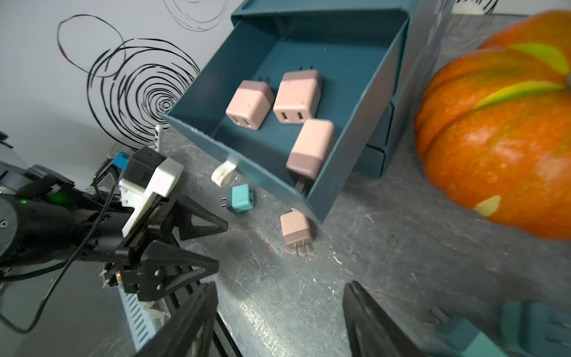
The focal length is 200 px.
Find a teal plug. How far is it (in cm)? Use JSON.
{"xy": [238, 198], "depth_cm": 35.3}
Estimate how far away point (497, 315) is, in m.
0.21
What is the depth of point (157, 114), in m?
0.62
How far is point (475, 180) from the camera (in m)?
0.19
